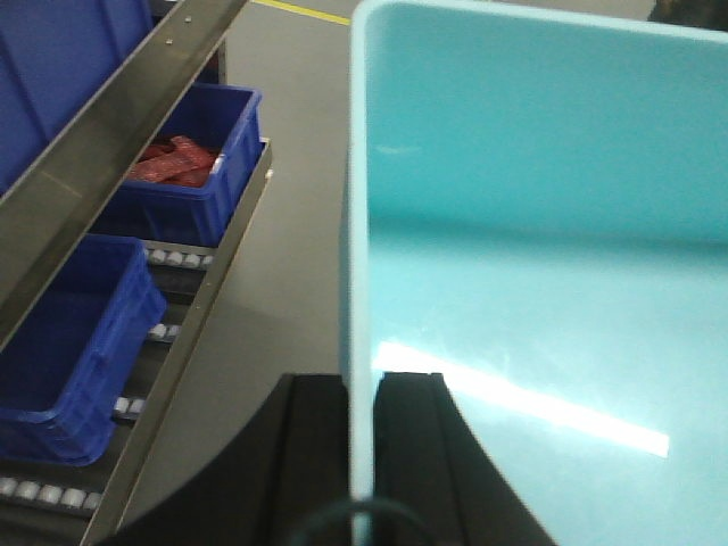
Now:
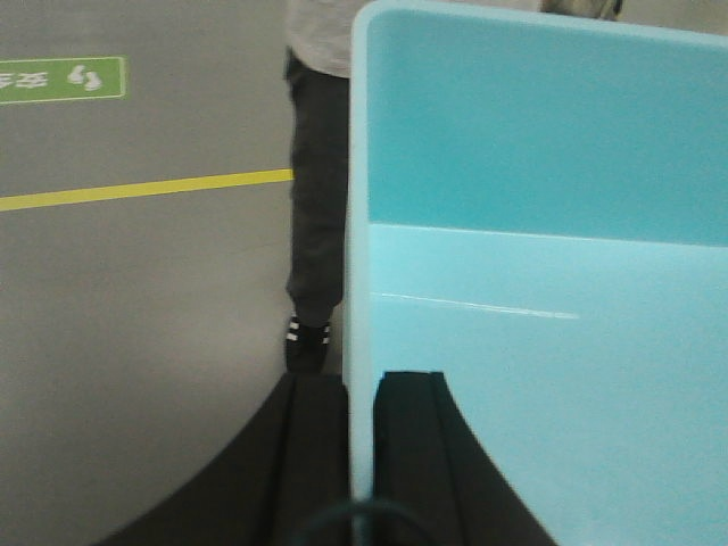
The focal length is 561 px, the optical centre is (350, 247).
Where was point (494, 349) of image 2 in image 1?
[605, 278]
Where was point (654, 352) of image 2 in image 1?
out of view
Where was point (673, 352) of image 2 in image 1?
out of view
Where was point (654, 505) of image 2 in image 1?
out of view
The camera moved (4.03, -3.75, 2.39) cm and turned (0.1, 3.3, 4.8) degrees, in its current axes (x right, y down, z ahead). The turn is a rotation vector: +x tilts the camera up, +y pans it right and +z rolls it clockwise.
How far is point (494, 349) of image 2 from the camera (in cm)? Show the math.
In image 1: (605, 278)
Lens distortion: small
With the camera's turn undone = (605, 278) rotated by (-0.1, -3.3, -4.8) degrees = (569, 259)
Disparity in y = 259 - 349 = -90 px
Pixels from centre = 259 - 247 = 12 px
Depth = (focal length · move down - pixels from centre · move ahead) / disparity = (561 · (-3.75) - 12 · 2.39) / (-90) = (-2103.75 - 28.68) / (-90) = -2132.43 / (-90) = 23.7 cm
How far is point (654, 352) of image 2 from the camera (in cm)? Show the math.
In image 1: out of view, so can't triangulate
Estimated depth ≈ 23.3 cm
